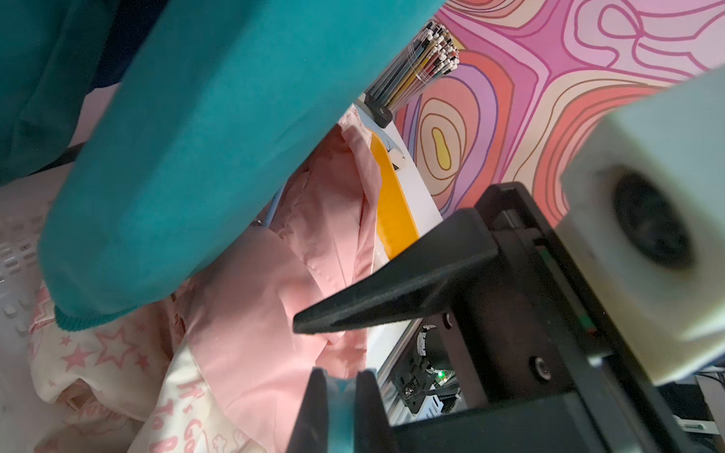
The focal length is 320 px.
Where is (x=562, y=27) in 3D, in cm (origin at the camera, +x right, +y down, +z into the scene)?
(32.8, -31.1, 55.1)

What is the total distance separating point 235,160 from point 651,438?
0.460ft

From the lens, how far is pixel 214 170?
0.078m

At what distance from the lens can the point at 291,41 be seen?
6.0 cm

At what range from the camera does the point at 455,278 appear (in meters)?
0.132

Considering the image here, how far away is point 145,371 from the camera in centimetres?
20.5

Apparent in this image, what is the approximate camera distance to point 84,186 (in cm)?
8.0

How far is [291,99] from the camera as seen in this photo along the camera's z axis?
0.235ft

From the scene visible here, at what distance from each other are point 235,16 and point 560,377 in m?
0.127

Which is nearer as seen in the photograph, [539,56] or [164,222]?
[164,222]

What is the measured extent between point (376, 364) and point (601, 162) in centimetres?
46.6

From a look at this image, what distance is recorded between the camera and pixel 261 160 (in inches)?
3.36

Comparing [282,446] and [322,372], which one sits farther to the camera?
[282,446]

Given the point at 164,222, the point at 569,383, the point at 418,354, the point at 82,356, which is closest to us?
the point at 164,222

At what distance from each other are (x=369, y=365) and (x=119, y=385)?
34.0cm

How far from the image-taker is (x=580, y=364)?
108mm

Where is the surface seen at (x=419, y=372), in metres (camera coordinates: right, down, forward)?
(0.086, 0.216, 0.538)

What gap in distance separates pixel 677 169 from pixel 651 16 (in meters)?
0.642

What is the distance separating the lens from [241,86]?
0.207 feet

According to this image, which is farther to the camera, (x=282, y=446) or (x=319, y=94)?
(x=282, y=446)

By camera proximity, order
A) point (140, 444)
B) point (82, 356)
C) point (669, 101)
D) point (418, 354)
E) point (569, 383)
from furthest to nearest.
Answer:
1. point (418, 354)
2. point (82, 356)
3. point (140, 444)
4. point (569, 383)
5. point (669, 101)

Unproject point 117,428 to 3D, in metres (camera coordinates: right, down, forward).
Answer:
(-0.166, 0.127, 0.210)

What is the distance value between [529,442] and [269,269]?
0.145 m
